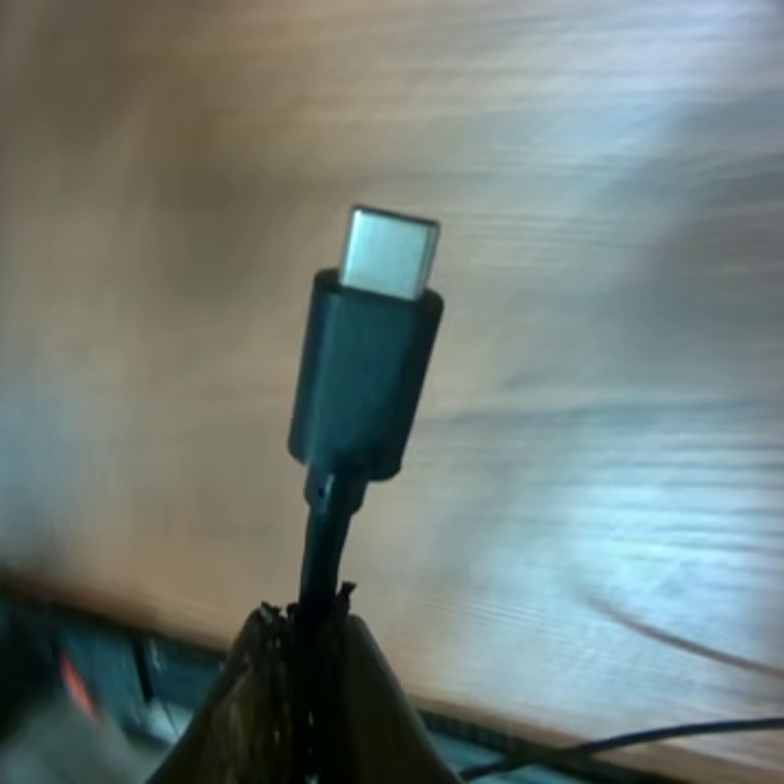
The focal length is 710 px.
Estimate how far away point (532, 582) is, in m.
0.342
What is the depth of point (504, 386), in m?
0.313
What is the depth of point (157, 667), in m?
0.476
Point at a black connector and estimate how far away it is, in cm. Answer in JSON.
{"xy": [377, 308], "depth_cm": 7.7}
